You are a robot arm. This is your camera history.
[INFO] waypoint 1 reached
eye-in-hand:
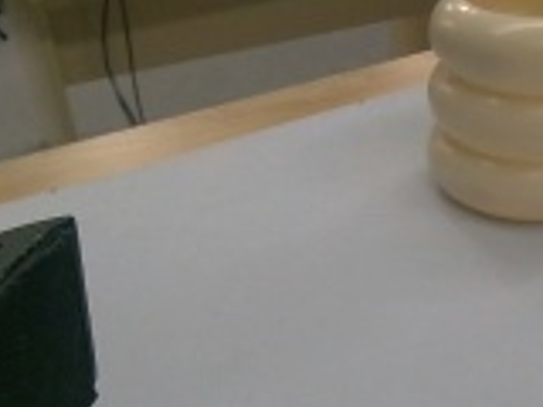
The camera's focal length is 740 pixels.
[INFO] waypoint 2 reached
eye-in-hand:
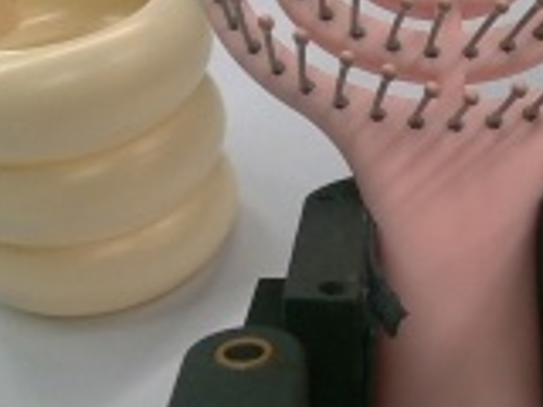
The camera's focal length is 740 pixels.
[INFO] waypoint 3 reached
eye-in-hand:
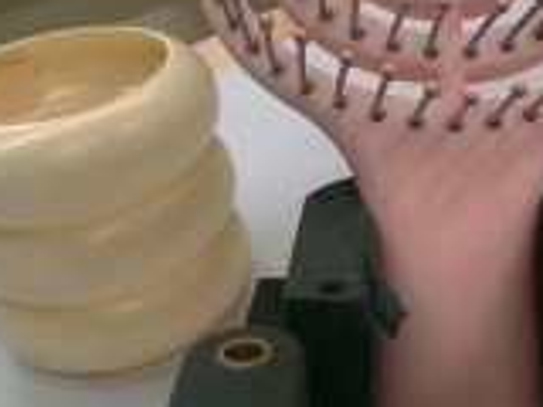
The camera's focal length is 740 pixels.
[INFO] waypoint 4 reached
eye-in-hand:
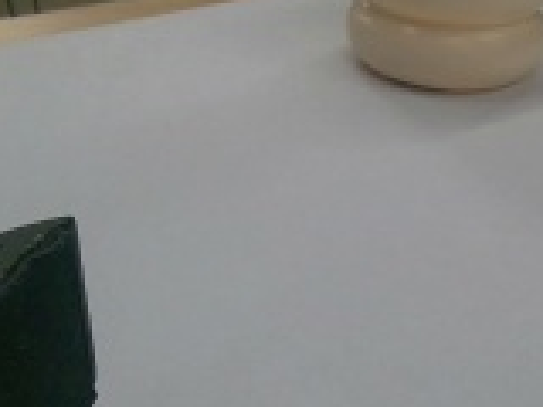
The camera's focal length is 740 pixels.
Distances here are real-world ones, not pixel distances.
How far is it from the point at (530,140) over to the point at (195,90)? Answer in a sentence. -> The distance separating the point at (530,140) and the point at (195,90) is roughly 15.9 cm.
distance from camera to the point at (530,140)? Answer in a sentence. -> The camera sees the point at (530,140) at a depth of 31.3 cm.
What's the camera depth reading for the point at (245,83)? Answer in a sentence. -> From the lens, the point at (245,83) is about 36.9 cm away.
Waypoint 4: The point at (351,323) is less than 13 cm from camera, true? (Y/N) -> N
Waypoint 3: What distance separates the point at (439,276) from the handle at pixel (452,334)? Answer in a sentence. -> The Euclidean distance from the point at (439,276) to the handle at pixel (452,334) measures 0.8 cm.
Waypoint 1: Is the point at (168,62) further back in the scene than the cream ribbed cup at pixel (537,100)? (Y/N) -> Y
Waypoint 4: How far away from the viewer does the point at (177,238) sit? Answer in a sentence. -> Relative to the camera, the point at (177,238) sits at a depth of 25.7 cm.
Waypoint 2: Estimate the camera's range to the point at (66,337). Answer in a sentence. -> Seen from the camera, the point at (66,337) lies at a depth of 26.4 cm.
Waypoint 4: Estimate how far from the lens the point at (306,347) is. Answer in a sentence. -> Measured from the camera, the point at (306,347) is 20.9 cm away.
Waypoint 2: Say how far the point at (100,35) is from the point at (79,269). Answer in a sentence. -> distance from the point at (100,35) to the point at (79,269) is roughly 7.8 cm
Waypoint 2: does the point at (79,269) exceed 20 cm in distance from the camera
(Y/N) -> Y
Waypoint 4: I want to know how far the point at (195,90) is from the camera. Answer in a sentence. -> The distance from the camera to the point at (195,90) is 36.2 cm.
